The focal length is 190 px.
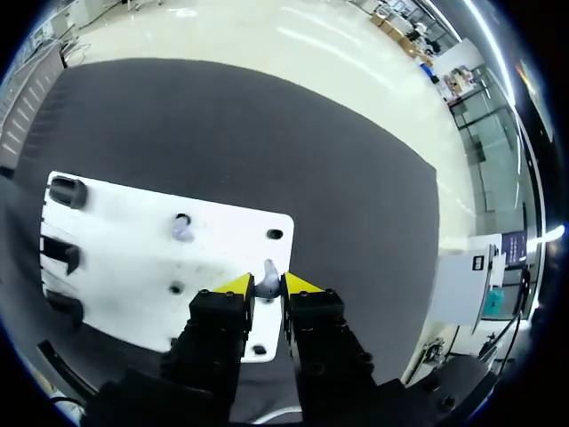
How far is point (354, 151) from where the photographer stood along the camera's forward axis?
23.1 cm

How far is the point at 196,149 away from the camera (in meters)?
0.16

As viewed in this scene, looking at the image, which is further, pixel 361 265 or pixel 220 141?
pixel 361 265

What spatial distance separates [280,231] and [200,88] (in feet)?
0.60

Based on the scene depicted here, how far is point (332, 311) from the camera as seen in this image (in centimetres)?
7.2

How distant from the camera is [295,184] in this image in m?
0.19

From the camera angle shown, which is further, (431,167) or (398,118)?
(431,167)

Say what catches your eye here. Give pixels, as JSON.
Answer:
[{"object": "earbud", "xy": [268, 277]}]

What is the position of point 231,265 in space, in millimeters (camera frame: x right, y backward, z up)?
(-37, -156, -50)

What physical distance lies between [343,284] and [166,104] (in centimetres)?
28.6

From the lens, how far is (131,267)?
0.13 metres

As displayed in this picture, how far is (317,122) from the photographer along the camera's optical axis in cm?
21.7

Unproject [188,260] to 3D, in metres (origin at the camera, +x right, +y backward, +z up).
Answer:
(-0.073, -0.145, -0.045)

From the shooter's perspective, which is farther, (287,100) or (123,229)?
(287,100)

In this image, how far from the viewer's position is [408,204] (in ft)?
0.86

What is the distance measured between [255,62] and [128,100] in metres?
0.17

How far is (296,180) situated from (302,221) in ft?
0.14

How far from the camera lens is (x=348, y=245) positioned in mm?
205
